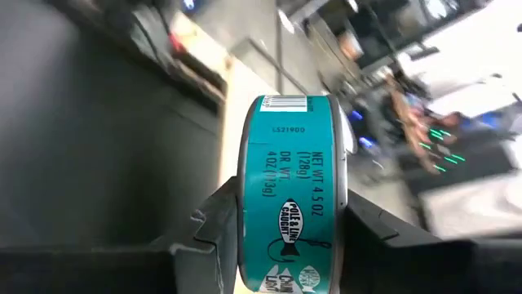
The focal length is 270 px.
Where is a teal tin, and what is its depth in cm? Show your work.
Pixel: (292, 192)
Edge pixels: (238, 194), (347, 194)
Size in the image = 347 - 238 = 109 px
Physical size: about 3.2 cm
Distance from the camera = focal length * physical size / size in the image = 270 * 3.2 / 109 = 7.9 cm
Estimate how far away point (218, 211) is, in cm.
7.4
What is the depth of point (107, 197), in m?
0.308
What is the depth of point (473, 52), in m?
3.552
